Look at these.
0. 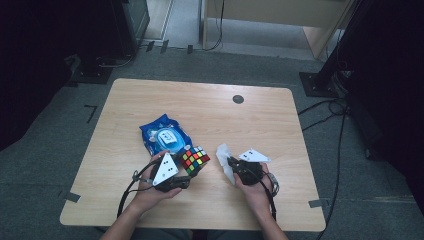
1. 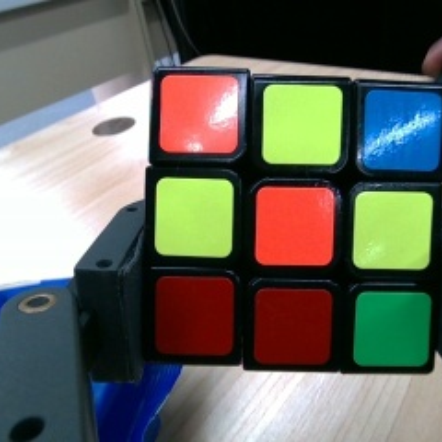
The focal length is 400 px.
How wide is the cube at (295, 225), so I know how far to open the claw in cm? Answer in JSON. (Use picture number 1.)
{"estimate_cm": 5.8}
